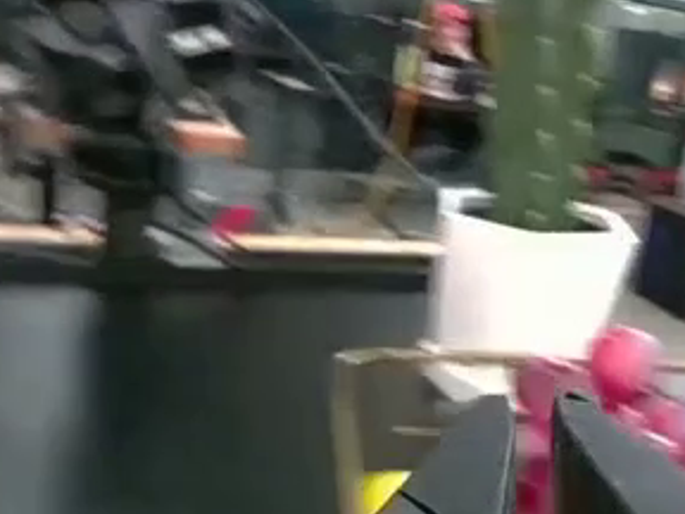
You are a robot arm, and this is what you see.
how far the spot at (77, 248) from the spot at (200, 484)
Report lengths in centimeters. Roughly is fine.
39cm.

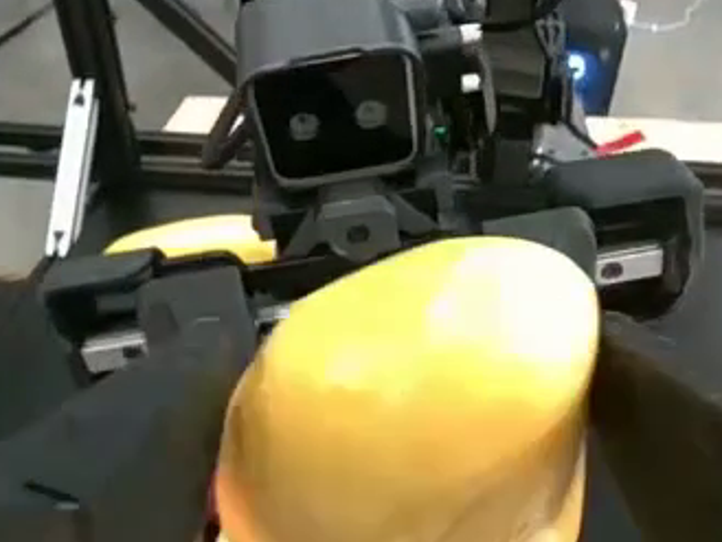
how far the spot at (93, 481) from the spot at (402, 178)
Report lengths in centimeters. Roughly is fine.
16cm.

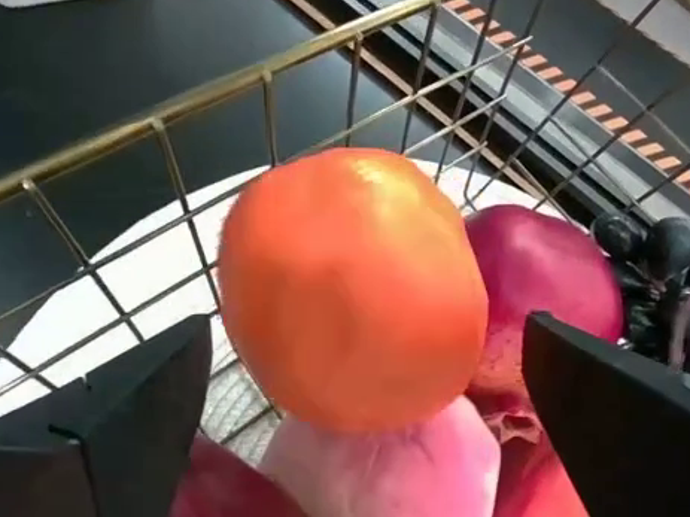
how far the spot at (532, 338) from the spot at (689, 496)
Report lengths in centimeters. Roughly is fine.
4cm.

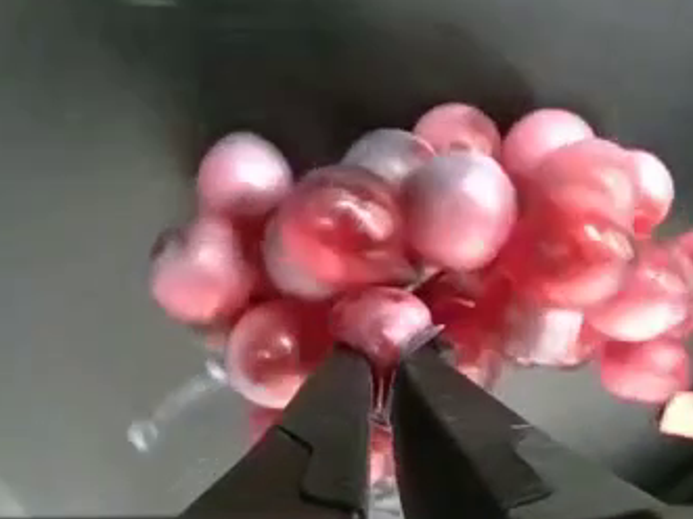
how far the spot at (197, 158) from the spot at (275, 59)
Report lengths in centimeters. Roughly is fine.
3cm.

